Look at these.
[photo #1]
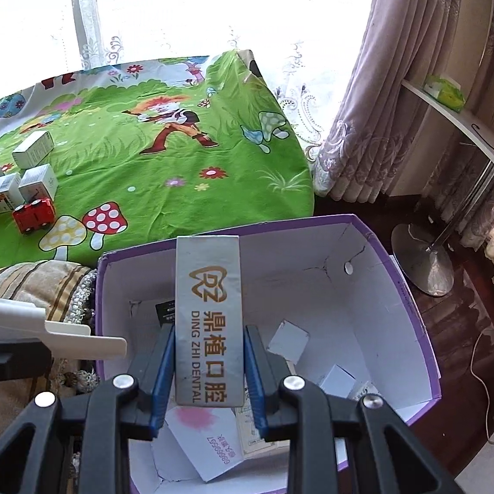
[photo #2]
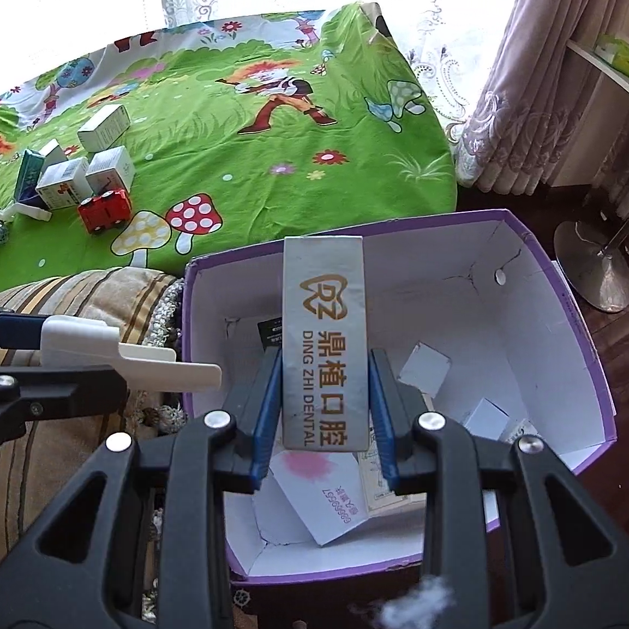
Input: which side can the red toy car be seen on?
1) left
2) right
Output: 1)
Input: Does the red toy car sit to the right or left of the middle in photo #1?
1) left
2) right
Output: 1)
